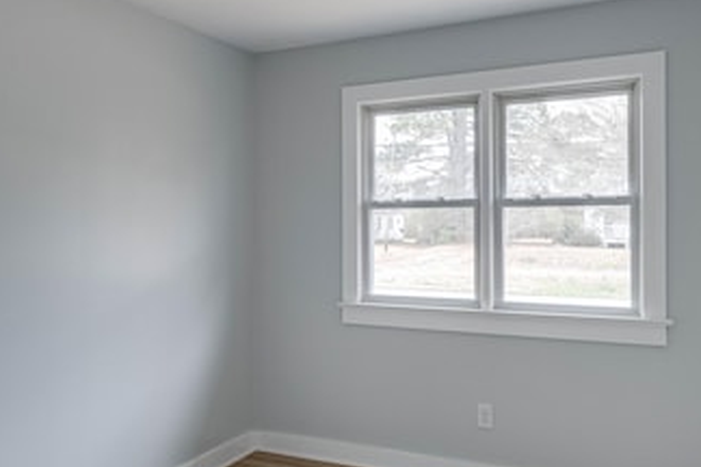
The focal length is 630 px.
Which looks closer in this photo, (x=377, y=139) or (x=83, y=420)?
(x=83, y=420)

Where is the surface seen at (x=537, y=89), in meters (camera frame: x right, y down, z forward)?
(1.01, -0.79, 3.41)

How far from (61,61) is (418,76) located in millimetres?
1924

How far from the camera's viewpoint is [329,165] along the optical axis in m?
3.95

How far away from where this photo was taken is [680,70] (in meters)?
3.07

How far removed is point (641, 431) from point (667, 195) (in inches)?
46.6

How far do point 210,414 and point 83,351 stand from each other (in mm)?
1117

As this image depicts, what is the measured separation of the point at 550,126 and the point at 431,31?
2.88 ft

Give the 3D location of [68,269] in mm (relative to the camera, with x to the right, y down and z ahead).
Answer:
(-1280, 159, 2813)

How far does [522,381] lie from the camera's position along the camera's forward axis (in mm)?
3423

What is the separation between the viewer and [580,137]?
3361 mm

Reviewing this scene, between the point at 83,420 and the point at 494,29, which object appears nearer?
the point at 83,420

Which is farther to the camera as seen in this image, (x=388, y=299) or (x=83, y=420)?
(x=388, y=299)

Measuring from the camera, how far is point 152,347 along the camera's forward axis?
3.32 meters

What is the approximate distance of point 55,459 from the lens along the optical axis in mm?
2755

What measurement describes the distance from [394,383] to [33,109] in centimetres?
243

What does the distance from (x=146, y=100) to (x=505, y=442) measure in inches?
105

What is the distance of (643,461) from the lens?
3.18 metres

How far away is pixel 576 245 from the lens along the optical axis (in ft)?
11.1

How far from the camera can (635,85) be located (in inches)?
127

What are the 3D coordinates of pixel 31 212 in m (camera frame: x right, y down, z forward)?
(-1.36, -0.09, 2.63)
